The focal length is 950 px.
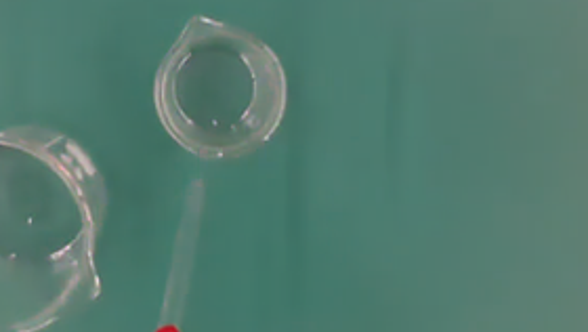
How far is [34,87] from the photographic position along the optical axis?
486 millimetres

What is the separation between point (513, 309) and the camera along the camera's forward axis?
1.732 feet

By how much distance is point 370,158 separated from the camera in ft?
1.671

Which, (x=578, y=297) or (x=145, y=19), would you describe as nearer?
(x=145, y=19)

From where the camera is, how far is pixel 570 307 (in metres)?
0.531

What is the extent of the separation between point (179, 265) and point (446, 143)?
6.08 inches

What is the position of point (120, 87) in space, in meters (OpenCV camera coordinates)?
(-0.090, -0.041, 0.491)

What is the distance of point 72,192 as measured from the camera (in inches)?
19.21

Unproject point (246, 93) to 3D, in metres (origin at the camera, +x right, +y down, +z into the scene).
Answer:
(-0.025, -0.038, 0.499)

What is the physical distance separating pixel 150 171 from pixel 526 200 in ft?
0.651

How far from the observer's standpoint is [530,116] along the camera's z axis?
516 mm

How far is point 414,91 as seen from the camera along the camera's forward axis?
1.665ft

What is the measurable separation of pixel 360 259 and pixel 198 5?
0.524ft

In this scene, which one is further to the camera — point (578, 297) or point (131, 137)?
point (578, 297)

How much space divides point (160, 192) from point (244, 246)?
0.176 ft

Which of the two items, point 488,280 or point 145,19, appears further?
point 488,280

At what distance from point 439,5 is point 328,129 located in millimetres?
85

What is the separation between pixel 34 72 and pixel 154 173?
8.3cm

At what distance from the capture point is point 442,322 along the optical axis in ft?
1.720

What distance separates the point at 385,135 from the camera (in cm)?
50.9

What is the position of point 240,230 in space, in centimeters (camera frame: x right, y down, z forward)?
(-2.8, 3.4, 50.6)
